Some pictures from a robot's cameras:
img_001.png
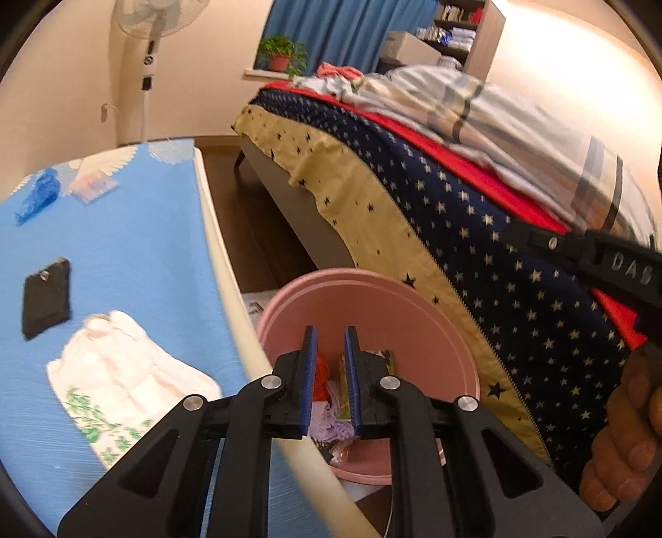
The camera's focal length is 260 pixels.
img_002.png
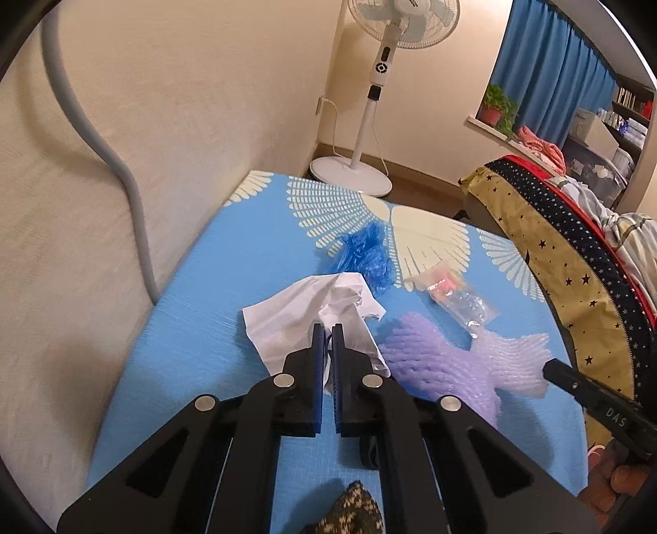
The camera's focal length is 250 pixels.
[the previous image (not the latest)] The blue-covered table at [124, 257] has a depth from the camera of nineteen centimetres.
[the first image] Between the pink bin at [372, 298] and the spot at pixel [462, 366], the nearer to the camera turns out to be the spot at pixel [462, 366].
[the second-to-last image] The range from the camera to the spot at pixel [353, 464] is thirty-four centimetres.
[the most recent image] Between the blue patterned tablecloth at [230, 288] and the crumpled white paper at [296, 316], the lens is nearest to the crumpled white paper.
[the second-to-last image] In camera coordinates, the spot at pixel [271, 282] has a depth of seventy-one centimetres.
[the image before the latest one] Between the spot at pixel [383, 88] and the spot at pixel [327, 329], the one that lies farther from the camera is the spot at pixel [383, 88].
